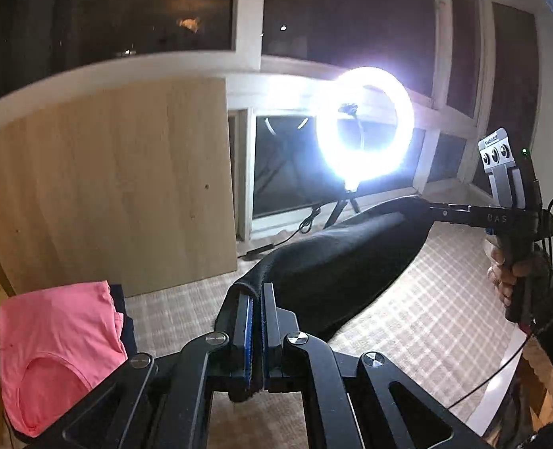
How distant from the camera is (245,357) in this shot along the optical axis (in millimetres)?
65

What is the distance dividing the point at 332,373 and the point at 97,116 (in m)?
0.438

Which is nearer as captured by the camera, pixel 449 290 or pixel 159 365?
pixel 159 365

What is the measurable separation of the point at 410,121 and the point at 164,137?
1.826ft

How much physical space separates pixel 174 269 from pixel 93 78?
401 mm

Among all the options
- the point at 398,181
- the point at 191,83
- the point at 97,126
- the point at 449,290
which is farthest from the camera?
the point at 398,181

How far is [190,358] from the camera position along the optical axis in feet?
0.193

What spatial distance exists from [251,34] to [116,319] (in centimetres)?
55.3

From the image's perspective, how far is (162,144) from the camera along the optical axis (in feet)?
1.198

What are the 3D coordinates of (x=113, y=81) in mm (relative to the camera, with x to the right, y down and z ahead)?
(-273, -248, 296)

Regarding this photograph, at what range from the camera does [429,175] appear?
3.538 feet

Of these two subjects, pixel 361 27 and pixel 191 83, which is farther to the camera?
pixel 361 27

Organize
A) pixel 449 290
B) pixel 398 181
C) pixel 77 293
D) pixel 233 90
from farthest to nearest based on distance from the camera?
1. pixel 398 181
2. pixel 449 290
3. pixel 233 90
4. pixel 77 293

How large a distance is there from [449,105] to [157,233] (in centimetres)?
127.1

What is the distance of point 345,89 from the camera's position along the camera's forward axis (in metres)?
0.449

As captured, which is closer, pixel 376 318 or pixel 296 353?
pixel 296 353

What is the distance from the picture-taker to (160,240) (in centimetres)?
42.7

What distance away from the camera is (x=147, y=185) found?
0.379 m

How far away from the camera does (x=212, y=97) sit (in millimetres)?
376

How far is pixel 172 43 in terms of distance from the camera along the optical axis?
0.336 meters

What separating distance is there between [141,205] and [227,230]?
0.179 metres

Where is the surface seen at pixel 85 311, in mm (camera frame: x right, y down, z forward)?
(-236, 111, 223)

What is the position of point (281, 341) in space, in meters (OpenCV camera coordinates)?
(0.002, 0.038, 0.072)
